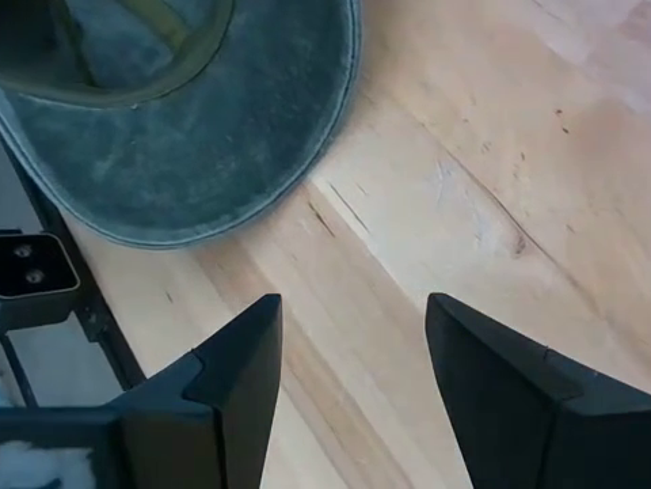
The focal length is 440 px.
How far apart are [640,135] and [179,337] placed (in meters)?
0.20

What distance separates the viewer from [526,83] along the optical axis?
14.3cm

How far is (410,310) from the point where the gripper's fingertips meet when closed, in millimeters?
56

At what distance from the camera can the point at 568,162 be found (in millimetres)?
137

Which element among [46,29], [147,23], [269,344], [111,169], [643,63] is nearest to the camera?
[269,344]

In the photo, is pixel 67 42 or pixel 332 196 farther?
pixel 67 42

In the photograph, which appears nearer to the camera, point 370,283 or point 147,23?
point 370,283

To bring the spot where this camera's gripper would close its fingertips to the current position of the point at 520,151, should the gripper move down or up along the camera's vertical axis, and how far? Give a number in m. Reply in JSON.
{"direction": "up", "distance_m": 0.049}

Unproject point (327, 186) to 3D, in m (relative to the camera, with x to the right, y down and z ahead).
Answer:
(0.001, -0.023, 0.179)

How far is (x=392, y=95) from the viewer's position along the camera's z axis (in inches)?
6.51

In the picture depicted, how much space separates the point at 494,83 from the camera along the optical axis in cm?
14.8

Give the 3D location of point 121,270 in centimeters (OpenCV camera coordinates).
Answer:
(-11.2, 1.5, 24.1)

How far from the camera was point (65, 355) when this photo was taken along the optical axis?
264mm

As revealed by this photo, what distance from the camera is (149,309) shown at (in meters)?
0.23

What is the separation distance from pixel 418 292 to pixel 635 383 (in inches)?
2.71

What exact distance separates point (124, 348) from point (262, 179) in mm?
131

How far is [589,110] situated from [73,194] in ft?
0.64

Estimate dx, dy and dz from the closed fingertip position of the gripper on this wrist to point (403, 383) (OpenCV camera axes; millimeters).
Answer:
(19, 32, 53)

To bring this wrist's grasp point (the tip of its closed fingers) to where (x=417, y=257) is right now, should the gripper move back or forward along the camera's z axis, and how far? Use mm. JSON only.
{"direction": "forward", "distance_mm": 51}

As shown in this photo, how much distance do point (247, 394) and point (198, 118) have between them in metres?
0.16

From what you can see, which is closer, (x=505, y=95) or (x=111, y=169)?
(x=505, y=95)

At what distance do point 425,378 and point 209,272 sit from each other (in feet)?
0.36

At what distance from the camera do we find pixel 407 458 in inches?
6.32

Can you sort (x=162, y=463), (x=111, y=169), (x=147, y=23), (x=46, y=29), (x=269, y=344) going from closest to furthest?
(x=162, y=463) < (x=269, y=344) < (x=111, y=169) < (x=147, y=23) < (x=46, y=29)

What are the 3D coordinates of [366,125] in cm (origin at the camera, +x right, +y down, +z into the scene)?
(1.6, -4.6, 17.0)

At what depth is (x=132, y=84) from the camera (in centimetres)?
22.3

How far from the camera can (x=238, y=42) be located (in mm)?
191
